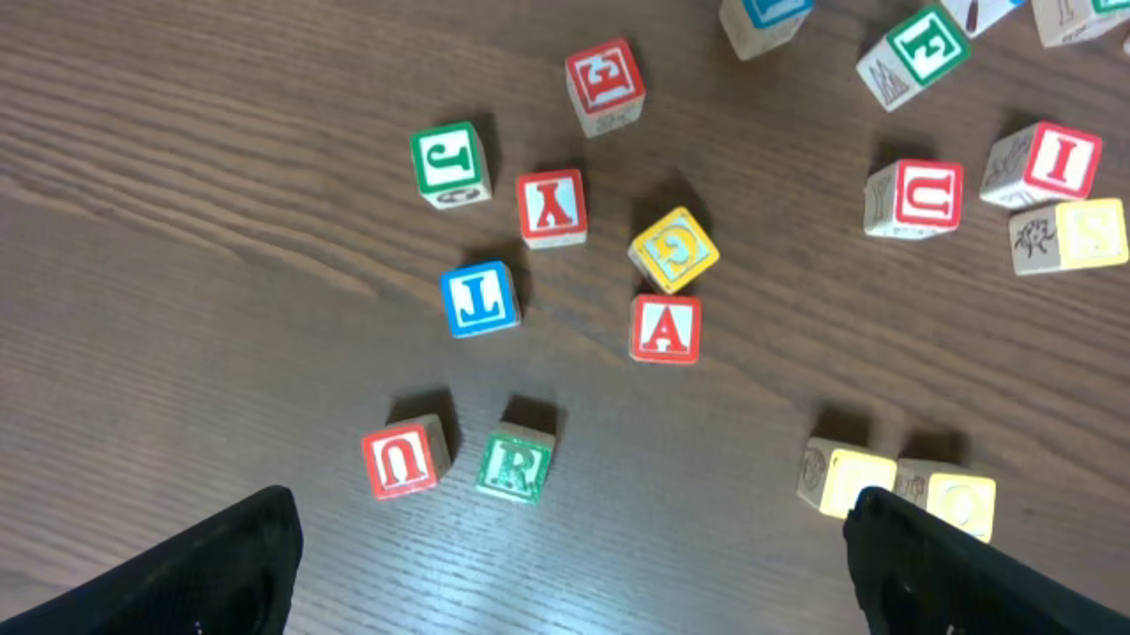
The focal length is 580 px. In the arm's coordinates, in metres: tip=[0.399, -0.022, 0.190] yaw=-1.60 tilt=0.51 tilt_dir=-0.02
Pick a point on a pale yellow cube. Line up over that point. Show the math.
Pale yellow cube: at (950, 493)
Spot straight below the gripper: (568, 404)
Error right in the image ≈ 0.173 m
Error up in the image ≈ -0.035 m
Image right, in the arm's axes = (cos(yaw), sin(yaw)) = (cos(-1.60), sin(-1.60)) = (-0.029, -1.000)
Image up, in the arm's axes = (-sin(yaw), cos(yaw)) = (1.000, -0.029)
Move = error right × image right + error up × image up = 0.173 × (-0.029, -1.000) + (-0.035) × (1.000, -0.029) = (-0.040, -0.172) m
Goal = tip + move = (0.399, -0.022) + (-0.040, -0.172) = (0.359, -0.194) m
Distance to move = √((-0.040)² + (-0.172)²) = 0.177 m
Lined up before the move (within 0.02 m)? 0.177 ≥ 0.02, so no
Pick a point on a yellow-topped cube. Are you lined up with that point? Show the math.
Yellow-topped cube: at (673, 253)
Spot straight below the gripper: (568, 404)
Error right in the image ≈ 0.048 m
Error up in the image ≈ 0.072 m
Image right, in the arm's axes = (cos(yaw), sin(yaw)) = (cos(-1.60), sin(-1.60)) = (-0.029, -1.000)
Image up, in the arm's axes = (-sin(yaw), cos(yaw)) = (1.000, -0.029)
Move = error right × image right + error up × image up = 0.048 × (-0.029, -1.000) + 0.072 × (1.000, -0.029) = (0.071, -0.050) m
Goal = tip + move = (0.399, -0.022) + (0.071, -0.050) = (0.470, -0.072) m
Distance to move = √(0.071² + (-0.050)²) = 0.087 m
Lined up (within 0.02 m)? 0.087 ≥ 0.02, so no
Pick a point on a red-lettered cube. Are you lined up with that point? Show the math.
Red-lettered cube: at (551, 193)
Spot straight below the gripper: (568, 404)
Error right in the image ≈ -0.008 m
Error up in the image ≈ 0.099 m
Image right, in the arm's axes = (cos(yaw), sin(yaw)) = (cos(-1.60), sin(-1.60)) = (-0.029, -1.000)
Image up, in the arm's axes = (-sin(yaw), cos(yaw)) = (1.000, -0.029)
Move = error right × image right + error up × image up = -0.008 × (-0.029, -1.000) + 0.099 × (1.000, -0.029) = (0.099, 0.005) m
Goal = tip + move = (0.399, -0.022) + (0.099, 0.005) = (0.498, -0.017) m
Distance to move = √(0.099² + 0.005²) = 0.099 m
Lined up (within 0.02 m)? 0.099 ≥ 0.02, so no
